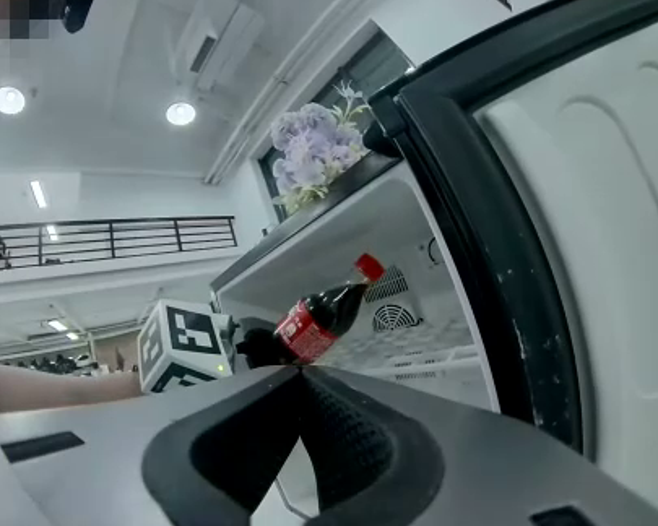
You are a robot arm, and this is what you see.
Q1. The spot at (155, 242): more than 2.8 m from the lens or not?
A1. Yes.

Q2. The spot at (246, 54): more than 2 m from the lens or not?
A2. Yes.

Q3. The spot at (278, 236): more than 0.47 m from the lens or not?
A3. No.

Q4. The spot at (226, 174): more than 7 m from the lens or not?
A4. No.

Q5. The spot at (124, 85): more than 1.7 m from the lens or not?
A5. Yes.

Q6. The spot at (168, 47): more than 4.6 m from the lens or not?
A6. No.

